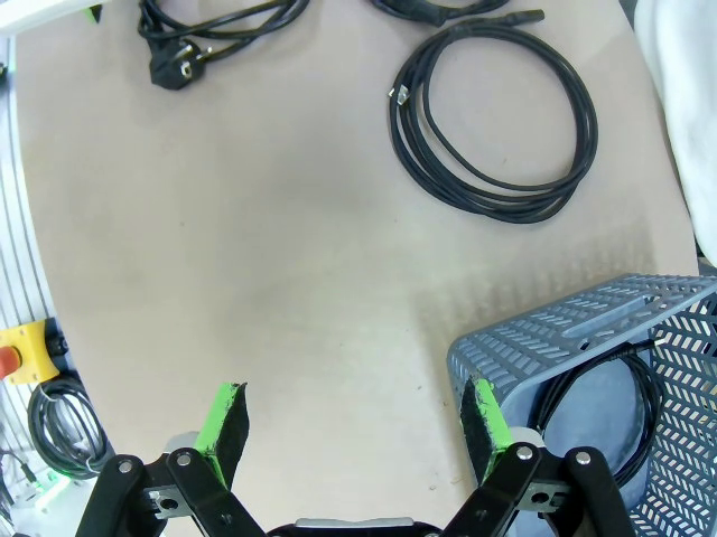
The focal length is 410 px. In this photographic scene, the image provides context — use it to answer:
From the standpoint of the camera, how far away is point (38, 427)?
0.406 metres

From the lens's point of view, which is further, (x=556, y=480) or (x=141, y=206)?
(x=141, y=206)

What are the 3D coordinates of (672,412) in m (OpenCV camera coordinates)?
(0.300, 0.129, 0.289)

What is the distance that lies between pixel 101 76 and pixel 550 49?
0.376 meters

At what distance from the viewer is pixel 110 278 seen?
28.3 centimetres

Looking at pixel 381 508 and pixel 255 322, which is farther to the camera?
pixel 381 508

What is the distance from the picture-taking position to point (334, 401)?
304 mm

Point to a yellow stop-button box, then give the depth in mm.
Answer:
(20, 348), 368 mm

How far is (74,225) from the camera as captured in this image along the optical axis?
276mm

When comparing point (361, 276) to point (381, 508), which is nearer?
point (361, 276)

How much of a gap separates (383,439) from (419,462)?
0.040 metres

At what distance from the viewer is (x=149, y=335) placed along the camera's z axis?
0.952 ft

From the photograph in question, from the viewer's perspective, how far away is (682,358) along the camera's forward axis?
0.269m

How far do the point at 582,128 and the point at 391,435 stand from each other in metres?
0.300

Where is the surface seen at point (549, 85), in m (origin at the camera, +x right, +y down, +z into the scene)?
(0.161, -0.162, 0.289)

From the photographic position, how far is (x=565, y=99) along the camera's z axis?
291 mm

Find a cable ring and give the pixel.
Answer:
[499,204]

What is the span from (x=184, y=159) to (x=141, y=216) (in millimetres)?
55

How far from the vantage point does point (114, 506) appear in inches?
2.68
